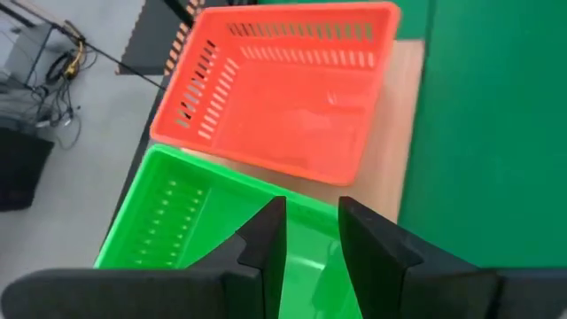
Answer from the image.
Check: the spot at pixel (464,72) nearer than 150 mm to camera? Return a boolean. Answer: False
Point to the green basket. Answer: (168,221)
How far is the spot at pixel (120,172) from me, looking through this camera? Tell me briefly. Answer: Maybe 1543 mm.
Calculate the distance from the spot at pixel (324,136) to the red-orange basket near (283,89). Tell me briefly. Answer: approx 58 mm
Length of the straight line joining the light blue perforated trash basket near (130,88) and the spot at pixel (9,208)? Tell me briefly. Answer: I can't find the light blue perforated trash basket in this picture.
